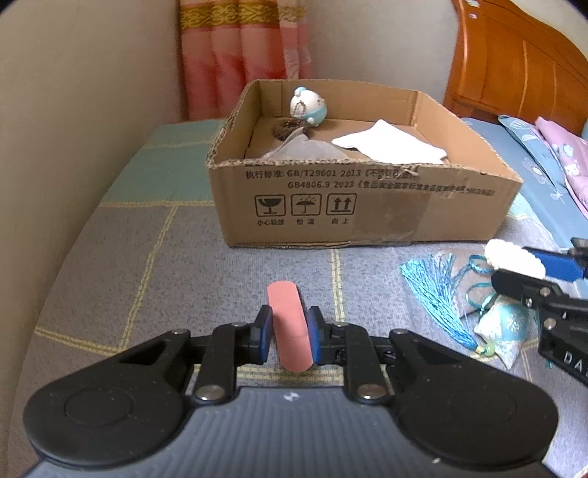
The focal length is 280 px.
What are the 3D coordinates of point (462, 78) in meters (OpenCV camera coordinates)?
(0.632, -0.622, 0.717)

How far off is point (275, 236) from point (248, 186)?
0.05 metres

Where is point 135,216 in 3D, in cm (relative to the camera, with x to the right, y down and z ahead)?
(-15.4, -3.0, 24.0)

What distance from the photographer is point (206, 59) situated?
0.50 metres

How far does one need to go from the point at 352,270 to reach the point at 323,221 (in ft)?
0.14

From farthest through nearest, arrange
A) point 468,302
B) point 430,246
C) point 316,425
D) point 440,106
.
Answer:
point 440,106 → point 430,246 → point 468,302 → point 316,425

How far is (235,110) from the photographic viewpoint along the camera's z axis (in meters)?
0.24

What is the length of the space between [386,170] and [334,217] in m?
0.05

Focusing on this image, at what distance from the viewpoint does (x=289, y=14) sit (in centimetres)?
48.4

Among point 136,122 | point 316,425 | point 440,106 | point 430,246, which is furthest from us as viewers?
point 136,122

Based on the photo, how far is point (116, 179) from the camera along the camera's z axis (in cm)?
31.6

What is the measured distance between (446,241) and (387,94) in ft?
0.82

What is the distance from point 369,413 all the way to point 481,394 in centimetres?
3.0

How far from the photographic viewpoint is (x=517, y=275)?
128mm

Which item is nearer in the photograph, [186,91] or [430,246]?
[430,246]

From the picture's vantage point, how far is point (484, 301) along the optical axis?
6.50 inches

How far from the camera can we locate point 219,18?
0.43 meters

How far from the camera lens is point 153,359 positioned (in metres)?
0.08

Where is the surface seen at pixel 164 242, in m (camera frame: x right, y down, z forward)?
(-0.109, -0.004, 0.218)

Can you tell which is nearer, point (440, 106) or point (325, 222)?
point (325, 222)

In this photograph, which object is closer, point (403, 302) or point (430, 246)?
point (403, 302)

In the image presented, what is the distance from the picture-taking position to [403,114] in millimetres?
359

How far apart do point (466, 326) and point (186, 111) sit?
2.300 ft
